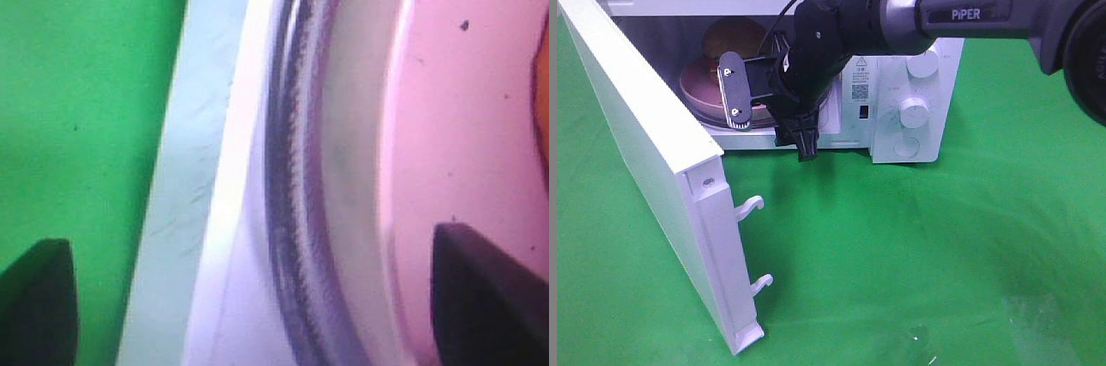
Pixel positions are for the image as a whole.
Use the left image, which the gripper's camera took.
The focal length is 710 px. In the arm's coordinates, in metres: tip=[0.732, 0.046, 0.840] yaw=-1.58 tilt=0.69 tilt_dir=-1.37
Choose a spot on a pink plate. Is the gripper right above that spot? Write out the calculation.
Pink plate: at (459, 65)
Spot straight below the gripper: (57, 168)
Error right in the image ≈ 0.088 m
Error up in the image ≈ 0.024 m
Image right, in the arm's axes = (cos(yaw), sin(yaw)) = (cos(-1.58), sin(-1.58)) = (-0.009, -1.000)
Image up, in the arm's axes = (-sin(yaw), cos(yaw)) = (1.000, -0.009)
Move = error right * image right + error up * image up = 0.088 * (-0.009, -1.000) + 0.024 * (1.000, -0.009) = (0.023, -0.088) m
Target = tip + move = (0.732, 0.046) + (0.023, -0.088) = (0.755, -0.042) m
Distance to move = sqrt(0.023^2 + (-0.088)^2) = 0.091 m
Lined up (within 0.02 m)? 0.091 >= 0.02, so no
